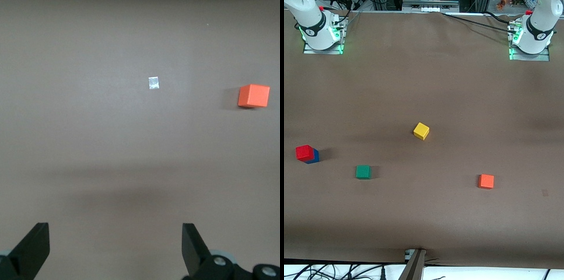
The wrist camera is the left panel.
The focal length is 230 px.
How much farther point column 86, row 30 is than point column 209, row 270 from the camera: 45 centimetres.
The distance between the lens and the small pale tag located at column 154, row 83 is 58 centimetres.
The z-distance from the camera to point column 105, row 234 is 61 centimetres.
